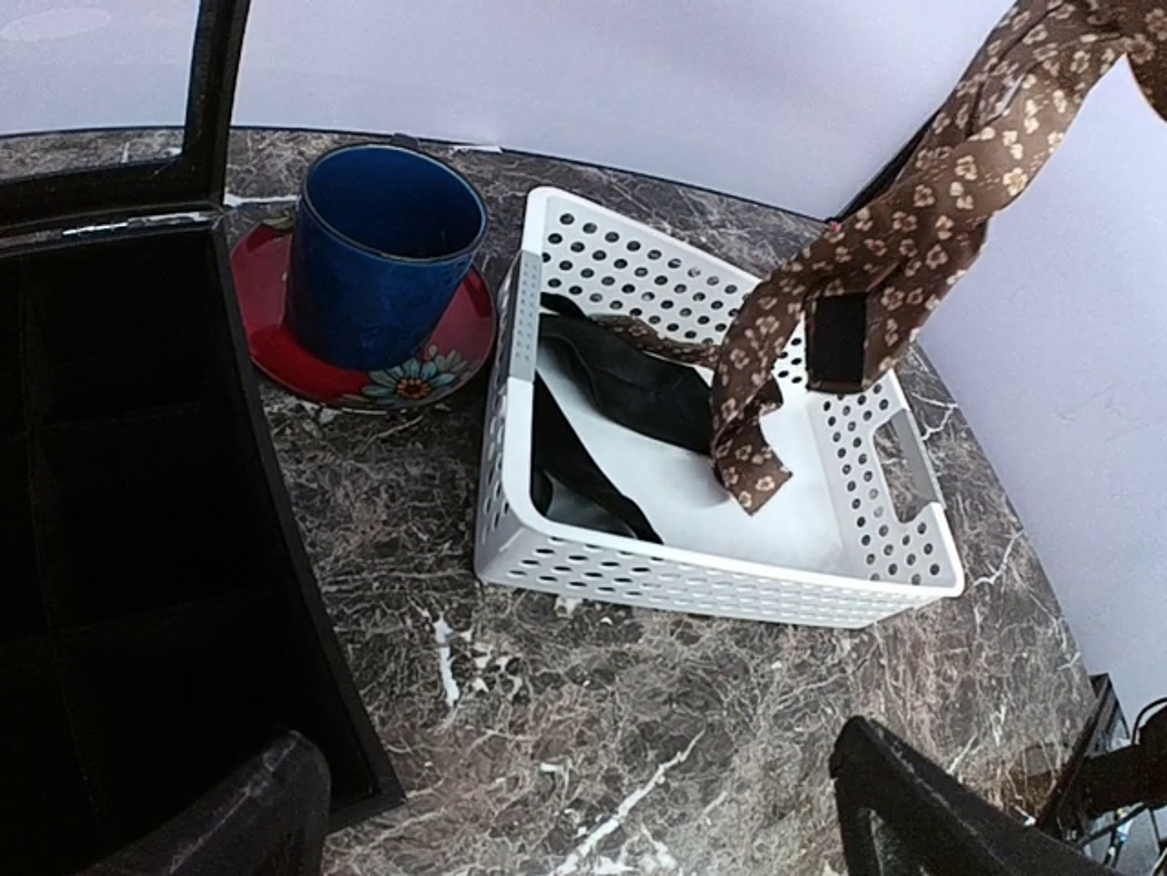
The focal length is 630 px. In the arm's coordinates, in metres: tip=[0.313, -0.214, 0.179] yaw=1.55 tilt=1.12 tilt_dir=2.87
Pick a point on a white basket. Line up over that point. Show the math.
White basket: pixel (586, 254)
Where the gripper would land: (387, 804)
Offset right in the picture ≈ 0.062 m
Offset up in the picture ≈ 0.295 m
Picture right, in the arm's axes = (cos(yaw), sin(yaw)) = (cos(1.55), sin(1.55)) = (0.021, 1.000)
Picture up, in the arm's axes = (-sin(yaw), cos(yaw)) = (-1.000, 0.021)
Move = offset right · picture right + offset up · picture up = 0.062 · (0.021, 1.000) + 0.295 · (-1.000, 0.021) = (-0.294, 0.068) m
New position = tip + move = (0.313, -0.214) + (-0.294, 0.068) = (0.019, -0.146) m
Length of the move = √((-0.294)² + 0.068²) = 0.302 m
Lined up before the move (within 0.02 m)? 0.302 ≥ 0.02, so no
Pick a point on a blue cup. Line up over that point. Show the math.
Blue cup: pixel (391, 223)
Where the gripper would land: (387, 804)
Offset right in the picture ≈ -0.053 m
Offset up in the picture ≈ 0.266 m
Picture right, in the arm's axes = (cos(yaw), sin(yaw)) = (cos(1.55), sin(1.55)) = (0.021, 1.000)
Picture up, in the arm's axes = (-sin(yaw), cos(yaw)) = (-1.000, 0.021)
Move = offset right · picture right + offset up · picture up = -0.053 · (0.021, 1.000) + 0.266 · (-1.000, 0.021) = (-0.267, -0.047) m
New position = tip + move = (0.313, -0.214) + (-0.267, -0.047) = (0.046, -0.261) m
Length of the move = √((-0.267)² + (-0.047)²) = 0.271 m
Lined up before the move (within 0.02 m)? 0.271 ≥ 0.02, so no
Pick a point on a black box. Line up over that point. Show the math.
Black box: pixel (168, 639)
Where the gripper would land: (387, 804)
Offset right in the picture ≈ -0.089 m
Offset up in the picture ≈ 0.036 m
Picture right, in the arm's axes = (cos(yaw), sin(yaw)) = (cos(1.55), sin(1.55)) = (0.021, 1.000)
Picture up, in the arm's axes = (-sin(yaw), cos(yaw)) = (-1.000, 0.021)
Move = offset right · picture right + offset up · picture up = -0.089 · (0.021, 1.000) + 0.036 · (-1.000, 0.021) = (-0.038, -0.088) m
New position = tip + move = (0.313, -0.214) + (-0.038, -0.088) = (0.275, -0.302) m
Length of the move = √((-0.038)² + (-0.088)²) = 0.096 m
Lined up before the move (within 0.02 m)? 0.096 ≥ 0.02, so no
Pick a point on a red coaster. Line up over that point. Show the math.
Red coaster: pixel (460, 345)
Where the gripper would land: (387, 804)
Offset right in the picture ≈ 0.005 m
Offset up in the picture ≈ 0.235 m
Picture right, in the arm's axes = (cos(yaw), sin(yaw)) = (cos(1.55), sin(1.55)) = (0.021, 1.000)
Picture up, in the arm's axes = (-sin(yaw), cos(yaw)) = (-1.000, 0.021)
Move = offset right · picture right + offset up · picture up = 0.005 · (0.021, 1.000) + 0.235 · (-1.000, 0.021) = (-0.235, 0.010) m
New position = tip + move = (0.313, -0.214) + (-0.235, 0.010) = (0.078, -0.204) m
Length of the move = √((-0.235)² + 0.010²) = 0.235 m
Lined up before the move (within 0.02 m)? 0.235 ≥ 0.02, so no
